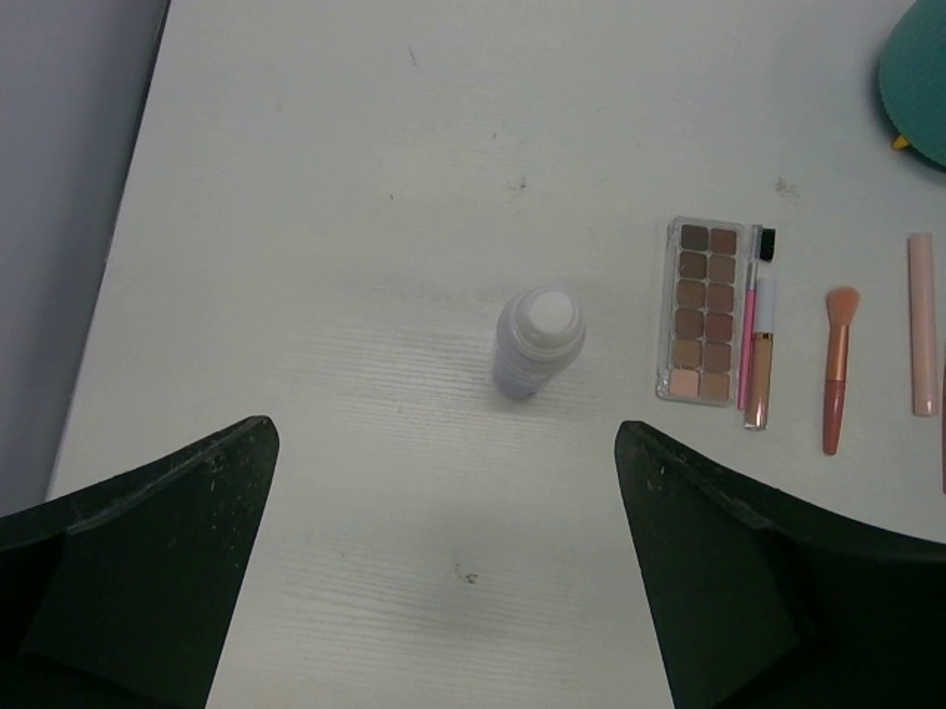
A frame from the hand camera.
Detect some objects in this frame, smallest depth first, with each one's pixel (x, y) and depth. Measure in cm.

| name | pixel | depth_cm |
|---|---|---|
| white bottle | [540, 331] | 24.3 |
| lip gloss tube | [763, 328] | 39.8 |
| pink makeup brush | [843, 303] | 39.9 |
| eyeshadow palette | [707, 262] | 40.6 |
| pink cosmetic tube | [920, 245] | 40.9 |

